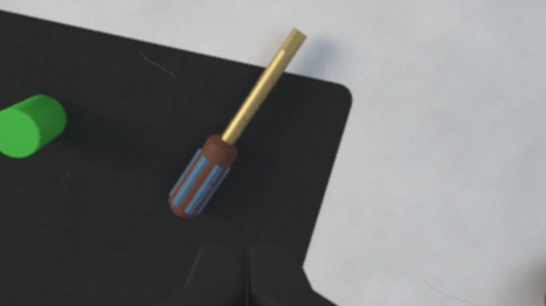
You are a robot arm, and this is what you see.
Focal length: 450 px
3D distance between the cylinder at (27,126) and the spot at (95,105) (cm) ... 3.4
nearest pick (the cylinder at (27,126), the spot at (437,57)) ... cylinder at (27,126)
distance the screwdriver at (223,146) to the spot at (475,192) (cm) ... 12.4
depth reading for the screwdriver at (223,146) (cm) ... 19.5
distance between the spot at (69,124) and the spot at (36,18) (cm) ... 4.7
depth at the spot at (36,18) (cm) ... 18.6
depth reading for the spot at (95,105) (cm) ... 20.0
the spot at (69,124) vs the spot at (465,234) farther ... spot at (465,234)
